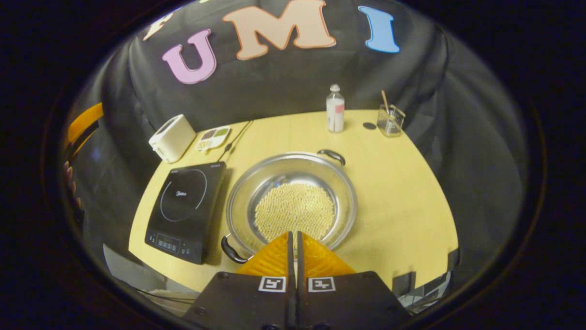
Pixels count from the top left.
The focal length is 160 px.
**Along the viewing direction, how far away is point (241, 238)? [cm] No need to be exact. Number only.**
28

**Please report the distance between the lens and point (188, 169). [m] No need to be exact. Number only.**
0.45

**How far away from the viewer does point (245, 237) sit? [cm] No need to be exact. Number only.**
29

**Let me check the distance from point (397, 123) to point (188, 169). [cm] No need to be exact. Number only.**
75

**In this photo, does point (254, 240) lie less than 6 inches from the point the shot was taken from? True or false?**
false

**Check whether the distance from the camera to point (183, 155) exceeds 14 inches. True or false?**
true

